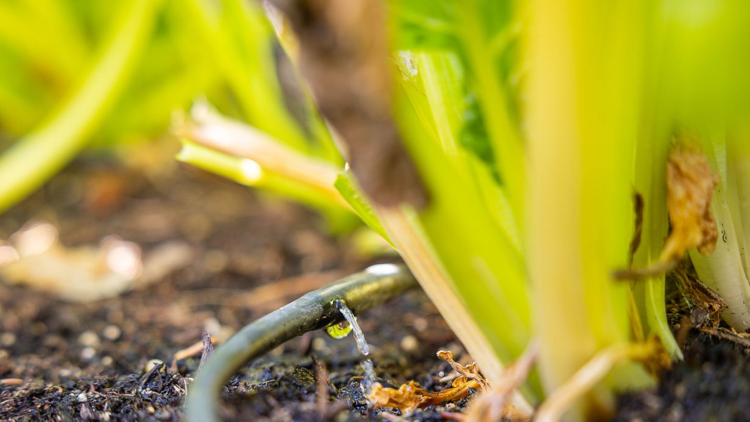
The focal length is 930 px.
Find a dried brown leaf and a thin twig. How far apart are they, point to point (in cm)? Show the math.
Dried brown leaf: pixel (418, 395), depth ≈ 18.3 cm
Thin twig: pixel (322, 386), depth ≈ 17.5 cm
Difference across the image ≈ 1.8 cm
Depth difference = 18.3 − 17.5 = 0.8 cm
Distance = √(difference across the image² + depth difference²) = √(1.8² + 0.8²) = 2.0 cm
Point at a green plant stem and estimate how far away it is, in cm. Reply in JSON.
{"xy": [268, 176], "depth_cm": 24.6}
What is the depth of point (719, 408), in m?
0.151
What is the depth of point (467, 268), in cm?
16.2
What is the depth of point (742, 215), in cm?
18.3
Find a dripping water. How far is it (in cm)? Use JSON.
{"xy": [360, 344], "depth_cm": 17.9}
